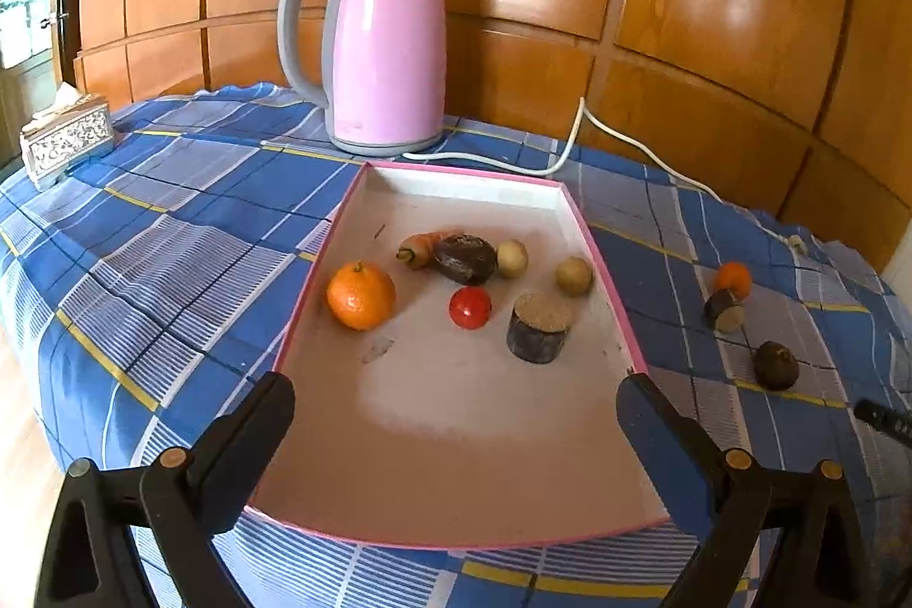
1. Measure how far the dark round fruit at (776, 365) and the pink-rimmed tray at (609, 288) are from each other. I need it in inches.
I get 6.2 inches.
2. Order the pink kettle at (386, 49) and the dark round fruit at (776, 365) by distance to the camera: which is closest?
The dark round fruit, I think.
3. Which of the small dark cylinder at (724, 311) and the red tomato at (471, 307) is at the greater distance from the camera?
The small dark cylinder, by depth.
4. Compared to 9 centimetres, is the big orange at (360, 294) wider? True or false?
False
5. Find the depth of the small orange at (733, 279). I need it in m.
Roughly 0.277 metres from the viewpoint.
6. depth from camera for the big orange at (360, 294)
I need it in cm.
Its depth is about 20.0 centimetres.
